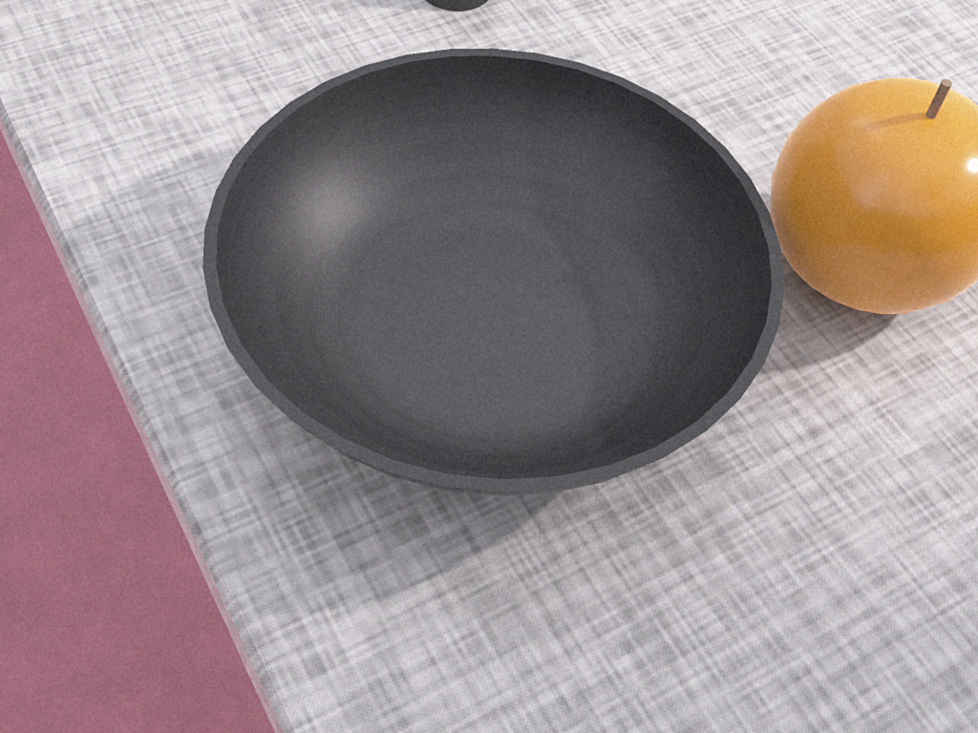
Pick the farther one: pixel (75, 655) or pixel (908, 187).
Pixel (75, 655).

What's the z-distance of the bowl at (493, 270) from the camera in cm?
Approx. 31.4 cm.

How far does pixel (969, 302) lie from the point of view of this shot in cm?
Approx. 32.4 cm.

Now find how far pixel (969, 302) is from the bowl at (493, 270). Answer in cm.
Approx. 13.1 cm.

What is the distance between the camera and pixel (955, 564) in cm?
Approx. 27.7 cm.

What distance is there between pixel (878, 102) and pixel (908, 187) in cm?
Approx. 2.5 cm.

